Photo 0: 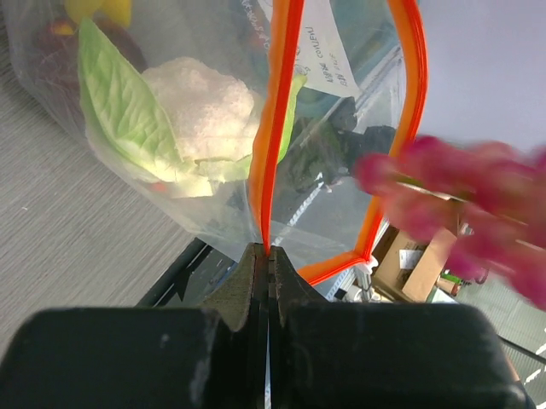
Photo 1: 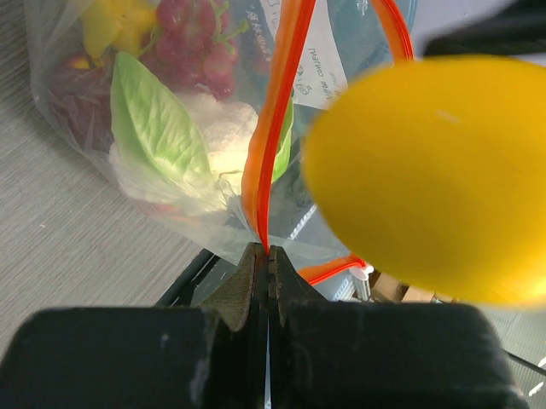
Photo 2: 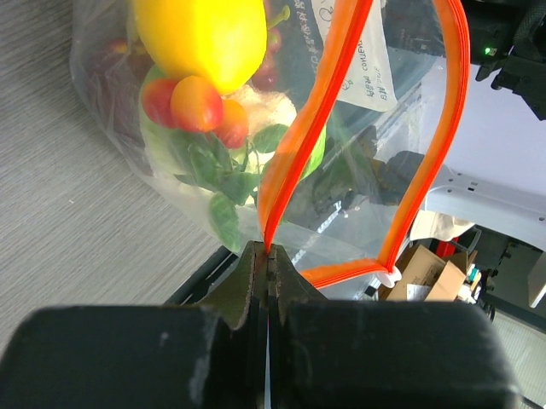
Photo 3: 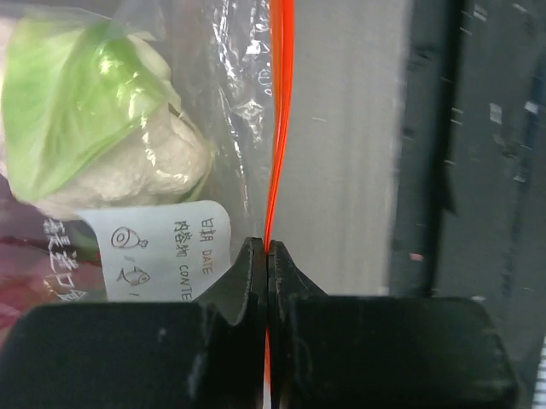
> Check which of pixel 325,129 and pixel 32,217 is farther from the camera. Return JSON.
{"answer": "pixel 325,129"}
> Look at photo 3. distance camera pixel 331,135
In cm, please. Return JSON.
{"answer_cm": 23.8}
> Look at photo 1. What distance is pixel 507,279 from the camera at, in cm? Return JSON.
{"answer_cm": 8.1}
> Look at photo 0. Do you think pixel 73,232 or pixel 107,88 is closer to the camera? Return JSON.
{"answer": "pixel 107,88"}
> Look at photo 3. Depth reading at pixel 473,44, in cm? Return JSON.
{"answer_cm": 23.4}
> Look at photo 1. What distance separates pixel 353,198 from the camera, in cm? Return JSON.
{"answer_cm": 9.7}
